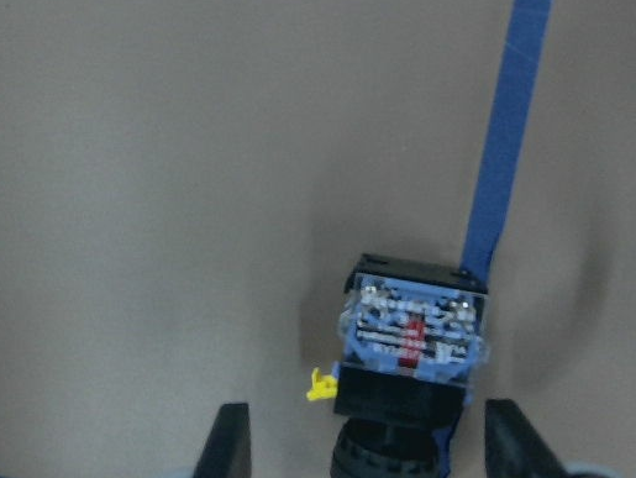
i need the depth for the button @ (x=413, y=339)
Answer in mm.
=> About 147 millimetres
Guess how far the surface at (x=32, y=271) is from the lens. Answer in mm.
=> About 188 millimetres
Can you measure the surface at (x=5, y=461) to the surface at (x=316, y=297), in mm?
=> About 125 millimetres
dist the button @ (x=413, y=339) to the surface at (x=201, y=40), in mm?
=> About 106 millimetres
Depth reading at the surface at (x=419, y=90), in mm?
=> About 163 millimetres
what depth is the surface at (x=5, y=461) at
Answer in mm.
=> About 200 millimetres
For this image, determine the depth of the surface at (x=201, y=40). Answer in mm.
=> About 169 millimetres
Find the distance between the surface at (x=251, y=206) and the surface at (x=32, y=271). Answer in mm.
=> About 76 millimetres
